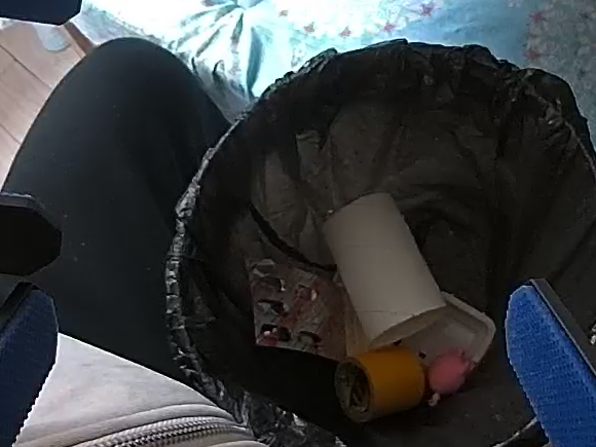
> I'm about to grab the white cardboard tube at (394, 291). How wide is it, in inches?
Around 2.2 in
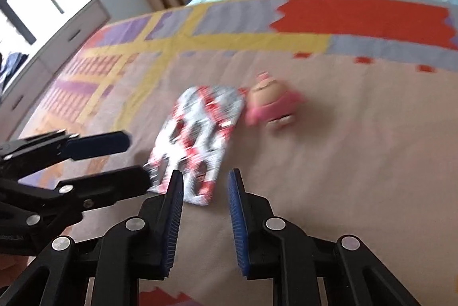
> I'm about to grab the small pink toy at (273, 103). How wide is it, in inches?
Around 1.3 in
